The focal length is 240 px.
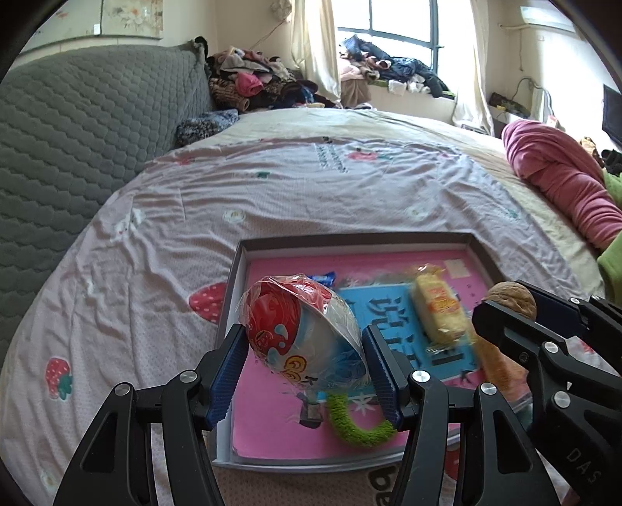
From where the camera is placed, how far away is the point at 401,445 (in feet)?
0.45

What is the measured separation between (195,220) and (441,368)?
14.82 inches

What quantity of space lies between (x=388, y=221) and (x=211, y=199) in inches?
11.19

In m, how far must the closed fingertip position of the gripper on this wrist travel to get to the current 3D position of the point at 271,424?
0.10

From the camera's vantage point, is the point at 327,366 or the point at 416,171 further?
the point at 416,171

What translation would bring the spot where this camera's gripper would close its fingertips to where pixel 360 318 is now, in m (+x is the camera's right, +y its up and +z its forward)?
(0.051, -0.015, 0.094)

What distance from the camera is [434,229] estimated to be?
0.31 m

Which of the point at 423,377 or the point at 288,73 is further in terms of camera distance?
the point at 288,73

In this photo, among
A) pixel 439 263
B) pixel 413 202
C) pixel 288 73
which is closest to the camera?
pixel 439 263

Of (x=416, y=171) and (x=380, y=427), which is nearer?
(x=380, y=427)

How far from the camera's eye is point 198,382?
7.1 cm

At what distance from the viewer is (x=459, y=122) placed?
1895mm

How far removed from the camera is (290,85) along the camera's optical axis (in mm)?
1303

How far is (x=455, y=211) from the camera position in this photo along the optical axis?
0.34m

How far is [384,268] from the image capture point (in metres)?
0.27

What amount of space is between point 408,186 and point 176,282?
0.40 m

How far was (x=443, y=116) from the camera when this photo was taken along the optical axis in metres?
2.04

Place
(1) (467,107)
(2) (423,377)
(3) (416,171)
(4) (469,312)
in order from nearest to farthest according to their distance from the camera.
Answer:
(2) (423,377), (4) (469,312), (3) (416,171), (1) (467,107)

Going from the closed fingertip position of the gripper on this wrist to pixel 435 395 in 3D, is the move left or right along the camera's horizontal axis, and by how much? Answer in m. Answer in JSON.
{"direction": "right", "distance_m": 0.043}

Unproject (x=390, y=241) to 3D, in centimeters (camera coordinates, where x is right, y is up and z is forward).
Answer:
(10.0, 3.0, 27.7)

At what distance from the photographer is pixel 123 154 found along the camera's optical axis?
527 mm

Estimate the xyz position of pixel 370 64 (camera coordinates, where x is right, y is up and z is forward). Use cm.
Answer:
(66.4, 211.8, 178.5)

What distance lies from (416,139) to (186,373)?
0.93 m

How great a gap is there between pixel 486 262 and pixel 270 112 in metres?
1.32

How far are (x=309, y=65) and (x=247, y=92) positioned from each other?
94.3cm

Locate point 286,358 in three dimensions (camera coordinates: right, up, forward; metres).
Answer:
(-0.009, -0.039, 0.098)

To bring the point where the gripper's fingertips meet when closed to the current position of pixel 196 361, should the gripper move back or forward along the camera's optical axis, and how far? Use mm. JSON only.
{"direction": "forward", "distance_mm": 65}
